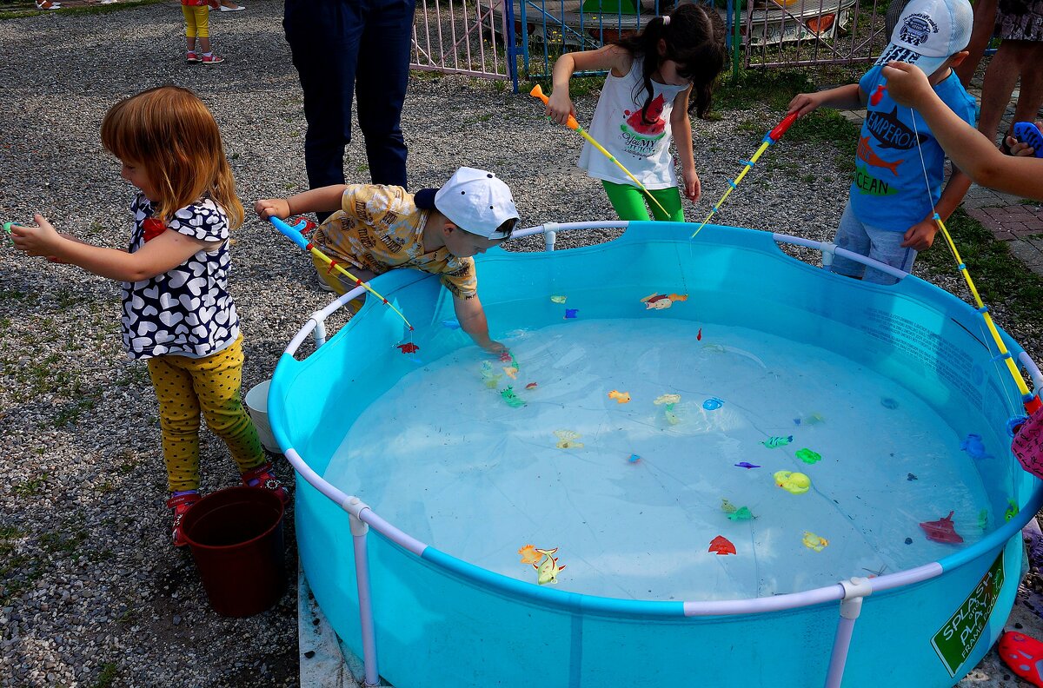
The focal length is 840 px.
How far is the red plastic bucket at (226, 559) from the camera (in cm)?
242.4
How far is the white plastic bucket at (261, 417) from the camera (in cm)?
302.5
